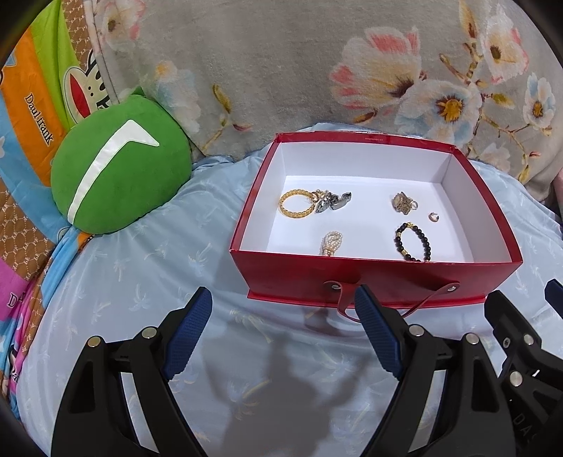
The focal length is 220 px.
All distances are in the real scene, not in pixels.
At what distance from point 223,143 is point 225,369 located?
1.473 ft

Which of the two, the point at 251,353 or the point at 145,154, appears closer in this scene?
the point at 251,353

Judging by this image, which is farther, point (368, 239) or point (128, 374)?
point (368, 239)

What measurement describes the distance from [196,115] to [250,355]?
1.496 feet

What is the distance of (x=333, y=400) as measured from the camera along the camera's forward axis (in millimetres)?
149

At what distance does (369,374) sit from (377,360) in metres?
0.017

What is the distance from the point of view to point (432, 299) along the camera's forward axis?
196 millimetres

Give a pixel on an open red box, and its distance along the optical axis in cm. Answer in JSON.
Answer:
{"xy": [373, 278], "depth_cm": 17.4}

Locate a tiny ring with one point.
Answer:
(434, 217)

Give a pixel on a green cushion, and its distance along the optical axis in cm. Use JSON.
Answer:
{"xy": [116, 176], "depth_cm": 33.1}

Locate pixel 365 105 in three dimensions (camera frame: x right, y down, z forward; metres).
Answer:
(0.162, -0.237, 0.349)

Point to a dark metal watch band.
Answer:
(333, 201)

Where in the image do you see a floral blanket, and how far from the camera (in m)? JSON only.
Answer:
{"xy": [282, 70], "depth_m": 0.317}

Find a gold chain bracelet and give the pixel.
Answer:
[297, 204]

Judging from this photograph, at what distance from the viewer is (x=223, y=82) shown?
33.9 centimetres

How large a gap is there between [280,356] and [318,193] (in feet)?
0.814

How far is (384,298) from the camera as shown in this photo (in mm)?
201

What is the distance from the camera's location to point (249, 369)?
180 mm

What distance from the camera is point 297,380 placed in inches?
6.65

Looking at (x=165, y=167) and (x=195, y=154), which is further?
(x=195, y=154)

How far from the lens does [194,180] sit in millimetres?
427

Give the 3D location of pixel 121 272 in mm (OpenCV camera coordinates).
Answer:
(-266, 74, 283)

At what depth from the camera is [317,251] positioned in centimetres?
27.9
